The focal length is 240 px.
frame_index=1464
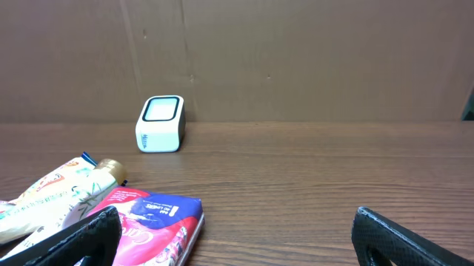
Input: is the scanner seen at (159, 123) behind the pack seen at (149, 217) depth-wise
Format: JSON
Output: {"value": true}
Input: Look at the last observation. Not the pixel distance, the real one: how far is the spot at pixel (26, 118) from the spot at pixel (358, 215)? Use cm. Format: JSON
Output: {"value_cm": 91.8}
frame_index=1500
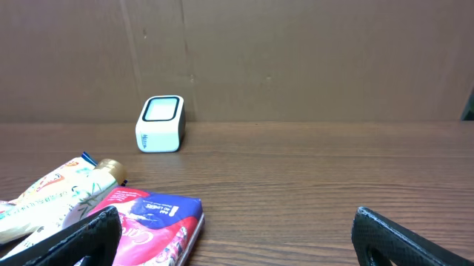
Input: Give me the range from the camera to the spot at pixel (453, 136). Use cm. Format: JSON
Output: {"value_cm": 51.9}
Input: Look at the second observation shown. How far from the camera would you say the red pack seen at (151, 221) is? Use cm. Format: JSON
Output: {"value_cm": 26.1}
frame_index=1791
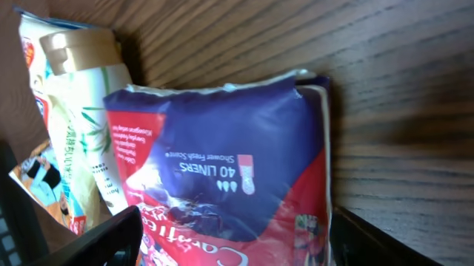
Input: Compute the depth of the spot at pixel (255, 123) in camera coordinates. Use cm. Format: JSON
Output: {"value_cm": 8.9}
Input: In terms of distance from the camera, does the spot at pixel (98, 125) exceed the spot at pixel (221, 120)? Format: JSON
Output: {"value": true}
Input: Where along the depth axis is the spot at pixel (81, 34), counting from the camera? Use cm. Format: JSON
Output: {"value_cm": 17.0}
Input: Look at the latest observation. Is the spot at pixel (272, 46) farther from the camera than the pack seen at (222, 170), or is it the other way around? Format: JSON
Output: {"value": "spot at pixel (272, 46)"}
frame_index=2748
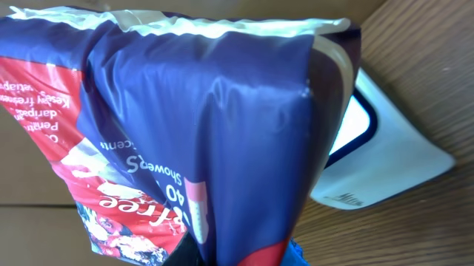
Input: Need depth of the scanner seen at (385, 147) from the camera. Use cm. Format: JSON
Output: {"value_cm": 14.9}
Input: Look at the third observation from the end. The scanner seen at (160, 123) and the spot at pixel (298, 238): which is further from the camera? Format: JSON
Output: {"value": "scanner seen at (160, 123)"}
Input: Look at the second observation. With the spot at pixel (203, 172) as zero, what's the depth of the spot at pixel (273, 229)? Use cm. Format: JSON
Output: {"value_cm": -12.4}
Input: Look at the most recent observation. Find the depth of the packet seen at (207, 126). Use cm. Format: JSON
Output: {"value_cm": 6.1}
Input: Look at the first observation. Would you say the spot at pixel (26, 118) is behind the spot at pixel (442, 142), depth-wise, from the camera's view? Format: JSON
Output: {"value": true}
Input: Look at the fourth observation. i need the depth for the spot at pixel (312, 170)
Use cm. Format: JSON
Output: {"value_cm": 5.9}
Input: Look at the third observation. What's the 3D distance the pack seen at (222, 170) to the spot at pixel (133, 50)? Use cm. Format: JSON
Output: {"value_cm": 15.3}
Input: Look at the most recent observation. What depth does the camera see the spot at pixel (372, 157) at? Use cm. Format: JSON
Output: {"value_cm": 15.5}
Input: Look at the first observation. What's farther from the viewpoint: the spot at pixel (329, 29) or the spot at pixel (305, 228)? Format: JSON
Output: {"value": "spot at pixel (329, 29)"}
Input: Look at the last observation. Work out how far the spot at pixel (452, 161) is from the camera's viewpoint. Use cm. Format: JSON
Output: {"value_cm": 16.1}
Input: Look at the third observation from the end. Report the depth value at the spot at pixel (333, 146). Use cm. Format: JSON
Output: {"value_cm": 50.5}
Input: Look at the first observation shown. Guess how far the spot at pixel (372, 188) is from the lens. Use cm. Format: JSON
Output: {"value_cm": 37.8}
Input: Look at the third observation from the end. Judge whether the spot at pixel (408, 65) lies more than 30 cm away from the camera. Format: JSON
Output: {"value": true}
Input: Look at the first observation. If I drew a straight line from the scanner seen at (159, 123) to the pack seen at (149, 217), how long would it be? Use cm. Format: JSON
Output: {"value_cm": 26.4}
